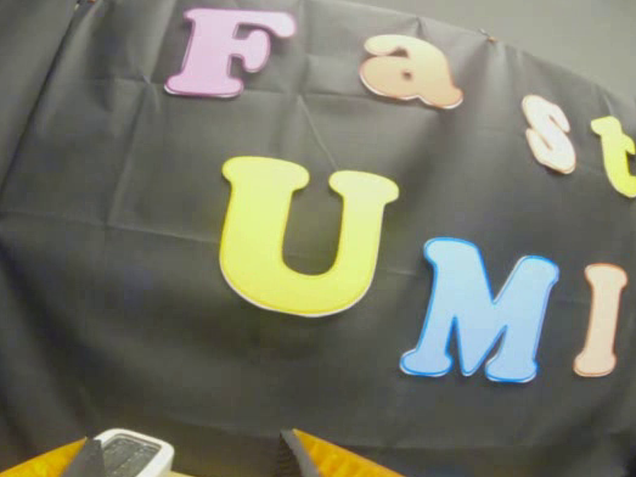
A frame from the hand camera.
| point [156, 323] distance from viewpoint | 707 mm. |
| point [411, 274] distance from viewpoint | 794 mm. |
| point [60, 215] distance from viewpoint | 696 mm. |
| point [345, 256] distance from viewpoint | 782 mm. |
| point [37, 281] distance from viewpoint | 651 mm. |
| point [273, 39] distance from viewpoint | 905 mm. |
